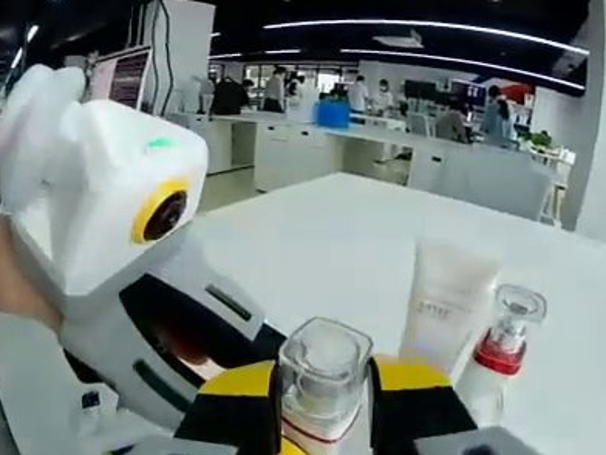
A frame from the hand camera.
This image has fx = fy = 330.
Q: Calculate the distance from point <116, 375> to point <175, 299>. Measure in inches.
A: It's about 1.9in.
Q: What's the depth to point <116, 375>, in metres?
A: I'd say 0.099m.
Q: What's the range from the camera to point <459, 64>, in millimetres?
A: Around 4532mm.
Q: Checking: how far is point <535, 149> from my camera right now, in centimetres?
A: Approximately 389.0cm.
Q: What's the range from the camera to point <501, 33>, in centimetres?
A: The depth is 328.3cm.
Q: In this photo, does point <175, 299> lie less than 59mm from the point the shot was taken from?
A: No
